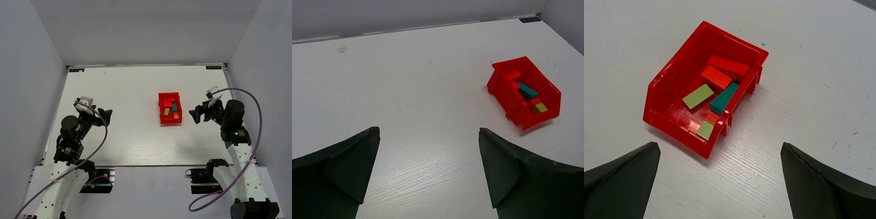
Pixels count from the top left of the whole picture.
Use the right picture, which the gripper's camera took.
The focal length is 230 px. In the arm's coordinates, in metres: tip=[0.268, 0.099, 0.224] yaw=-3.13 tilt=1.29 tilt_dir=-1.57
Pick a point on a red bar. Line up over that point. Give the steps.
Red bar: at (728, 66)
Going straight down, the gripper lands at: (722, 188)
Gap right in the image ≈ 0.006 m
Gap up in the image ≈ 0.194 m
Image right, in the arm's axes = (cos(yaw), sin(yaw)) = (cos(-3.13), sin(-3.13)) = (-1.000, -0.012)
Image up, in the arm's axes = (-sin(yaw), cos(yaw)) = (0.012, -1.000)
Move = gap right × image right + gap up × image up = 0.006 × (-1.000, -0.012) + 0.194 × (0.012, -1.000) = (-0.004, -0.194) m
Goal = tip + move = (0.268, 0.099) + (-0.004, -0.194) = (0.264, -0.095) m
Distance to move = √((-0.004)² + (-0.194)²) = 0.194 m
Lined up to begin with (within 0.02 m)? 0.194 ≥ 0.02, so no
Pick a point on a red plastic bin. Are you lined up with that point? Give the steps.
Red plastic bin: at (673, 67)
Going straight down, the gripper lands at: (722, 188)
Gap right in the image ≈ -0.075 m
Gap up in the image ≈ 0.163 m
Image right, in the arm's axes = (cos(yaw), sin(yaw)) = (cos(-3.13), sin(-3.13)) = (-1.000, -0.012)
Image up, in the arm's axes = (-sin(yaw), cos(yaw)) = (0.012, -1.000)
Move = gap right × image right + gap up × image up = -0.075 × (-1.000, -0.012) + 0.163 × (0.012, -1.000) = (0.077, -0.162) m
Goal = tip + move = (0.268, 0.099) + (0.077, -0.162) = (0.345, -0.063) m
Distance to move = √(0.077² + (-0.162)²) = 0.179 m
Lined up (within 0.02 m)? 0.179 ≥ 0.02, so no
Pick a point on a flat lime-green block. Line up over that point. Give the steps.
Flat lime-green block: at (698, 97)
Going straight down, the gripper lands at: (722, 188)
Gap right in the image ≈ -0.043 m
Gap up in the image ≈ 0.146 m
Image right, in the arm's axes = (cos(yaw), sin(yaw)) = (cos(-3.13), sin(-3.13)) = (-1.000, -0.012)
Image up, in the arm's axes = (-sin(yaw), cos(yaw)) = (0.012, -1.000)
Move = gap right × image right + gap up × image up = -0.043 × (-1.000, -0.012) + 0.146 × (0.012, -1.000) = (0.045, -0.145) m
Goal = tip + move = (0.268, 0.099) + (0.045, -0.145) = (0.313, -0.046) m
Distance to move = √(0.045² + (-0.145)²) = 0.152 m
Lined up to begin with (within 0.02 m)? 0.152 ≥ 0.02, so no
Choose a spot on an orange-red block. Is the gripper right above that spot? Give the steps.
Orange-red block: at (715, 78)
Going straight down, the gripper lands at: (722, 188)
Gap right in the image ≈ -0.014 m
Gap up in the image ≈ 0.175 m
Image right, in the arm's axes = (cos(yaw), sin(yaw)) = (cos(-3.13), sin(-3.13)) = (-1.000, -0.012)
Image up, in the arm's axes = (-sin(yaw), cos(yaw)) = (0.012, -1.000)
Move = gap right × image right + gap up × image up = -0.014 × (-1.000, -0.012) + 0.175 × (0.012, -1.000) = (0.016, -0.175) m
Goal = tip + move = (0.268, 0.099) + (0.016, -0.175) = (0.284, -0.076) m
Distance to move = √(0.016² + (-0.175)²) = 0.176 m
Lined up (within 0.02 m)? 0.176 ≥ 0.02, so no
